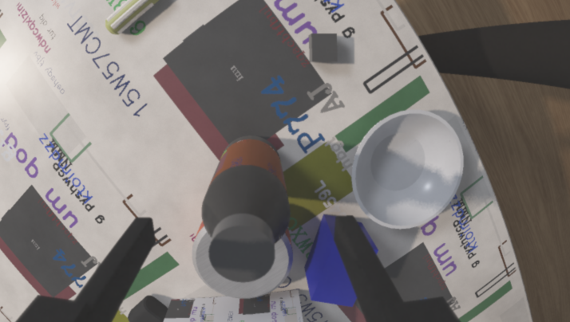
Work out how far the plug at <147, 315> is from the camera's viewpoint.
Depth: 30.1 centimeters.

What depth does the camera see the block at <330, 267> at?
Depth: 26.6 centimeters.

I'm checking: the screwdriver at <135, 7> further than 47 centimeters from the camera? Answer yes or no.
no

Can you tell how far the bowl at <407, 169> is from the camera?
About 29.9 centimeters from the camera.

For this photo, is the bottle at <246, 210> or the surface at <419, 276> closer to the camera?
The bottle at <246, 210> sits closer.

